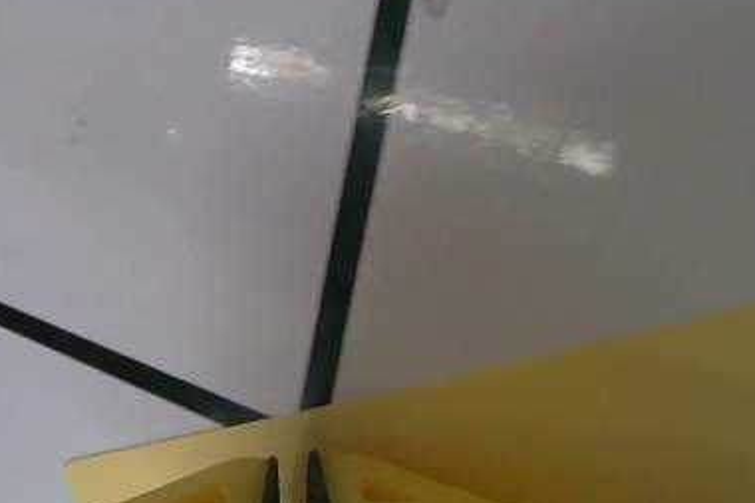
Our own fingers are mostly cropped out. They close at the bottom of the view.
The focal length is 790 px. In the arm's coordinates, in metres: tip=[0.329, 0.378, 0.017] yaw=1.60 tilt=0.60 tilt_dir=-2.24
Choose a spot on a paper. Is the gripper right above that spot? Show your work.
Paper: at (676, 416)
Where the gripper would land: (313, 478)
Offset right in the picture ~ 0.039 m
Offset up in the picture ~ 0.014 m
Picture right, in the arm's axes = (cos(yaw), sin(yaw)) = (cos(1.60), sin(1.60)) = (-0.029, 1.000)
Picture up, in the arm's axes = (-sin(yaw), cos(yaw)) = (-1.000, -0.029)
Move = offset right * picture right + offset up * picture up = 0.039 * (-0.029, 1.000) + 0.014 * (-1.000, -0.029) = (-0.015, 0.039) m
Goal = tip + move = (0.329, 0.378) + (-0.015, 0.039) = (0.314, 0.417) m
Distance to move = sqrt((-0.015)**2 + 0.039**2) = 0.042 m
Lined up (within 0.02 m)? 0.042 >= 0.02, so no
